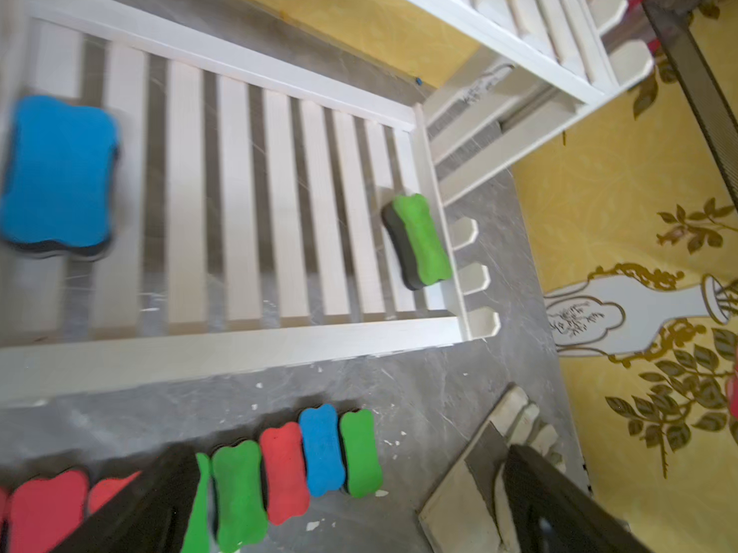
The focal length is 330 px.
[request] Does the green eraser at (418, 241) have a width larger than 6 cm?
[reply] no
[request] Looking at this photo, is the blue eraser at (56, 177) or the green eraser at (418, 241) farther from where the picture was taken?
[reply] green eraser
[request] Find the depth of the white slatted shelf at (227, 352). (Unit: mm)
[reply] 175
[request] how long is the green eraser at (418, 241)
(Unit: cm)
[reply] 6.9
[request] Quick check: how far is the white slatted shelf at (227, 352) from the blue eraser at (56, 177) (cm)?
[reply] 10.8
